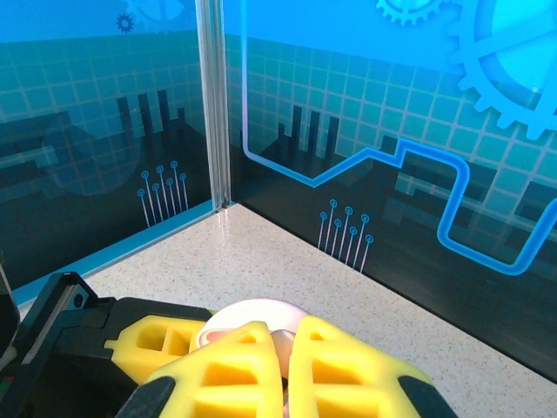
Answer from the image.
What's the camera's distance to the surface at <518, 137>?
0.440 metres
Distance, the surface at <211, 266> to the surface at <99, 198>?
0.269 metres
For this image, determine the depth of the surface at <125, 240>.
0.774 metres
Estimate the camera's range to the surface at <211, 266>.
0.707 metres
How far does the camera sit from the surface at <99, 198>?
0.700 metres
